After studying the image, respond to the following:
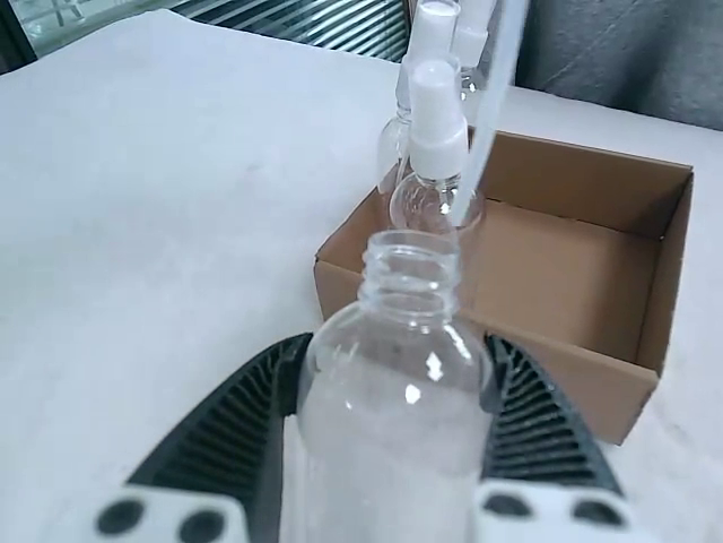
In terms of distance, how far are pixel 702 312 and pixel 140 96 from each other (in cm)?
56.2

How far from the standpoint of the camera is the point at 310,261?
349mm

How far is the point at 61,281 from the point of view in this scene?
1.151ft

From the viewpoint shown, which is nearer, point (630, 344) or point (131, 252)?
point (630, 344)

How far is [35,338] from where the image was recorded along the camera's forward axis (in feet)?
1.026

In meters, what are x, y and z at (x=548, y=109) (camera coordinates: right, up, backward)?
(0.166, 0.153, -0.481)

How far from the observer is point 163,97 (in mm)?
556

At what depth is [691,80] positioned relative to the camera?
409mm

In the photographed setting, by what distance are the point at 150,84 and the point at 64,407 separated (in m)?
0.435

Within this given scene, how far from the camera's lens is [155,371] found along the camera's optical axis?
0.289 meters

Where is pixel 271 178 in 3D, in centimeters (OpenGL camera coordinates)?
(-8.4, 7.9, -42.8)

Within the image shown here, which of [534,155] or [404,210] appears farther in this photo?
[534,155]

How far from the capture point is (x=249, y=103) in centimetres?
53.3

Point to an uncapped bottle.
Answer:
[397,436]

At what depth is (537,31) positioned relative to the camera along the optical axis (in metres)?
0.473

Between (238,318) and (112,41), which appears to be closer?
(238,318)

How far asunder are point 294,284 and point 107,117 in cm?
34.2

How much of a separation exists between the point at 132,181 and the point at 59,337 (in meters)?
0.172
